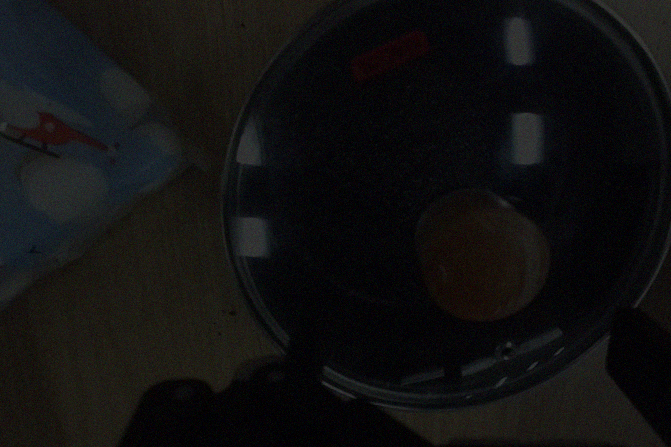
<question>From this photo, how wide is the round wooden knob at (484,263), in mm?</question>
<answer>roughly 41 millimeters</answer>
